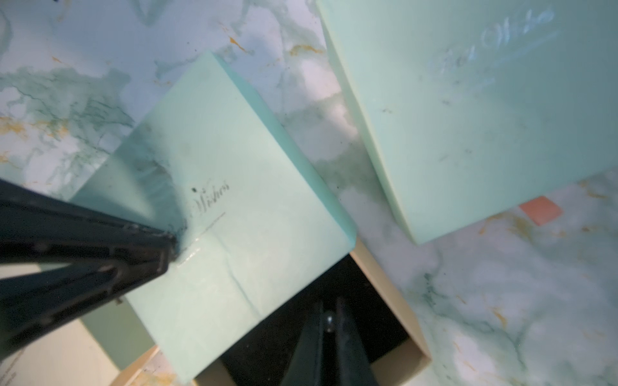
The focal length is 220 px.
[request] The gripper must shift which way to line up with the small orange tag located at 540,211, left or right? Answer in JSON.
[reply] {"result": "right"}
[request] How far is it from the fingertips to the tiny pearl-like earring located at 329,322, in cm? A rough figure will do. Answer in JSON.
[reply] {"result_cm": 2}
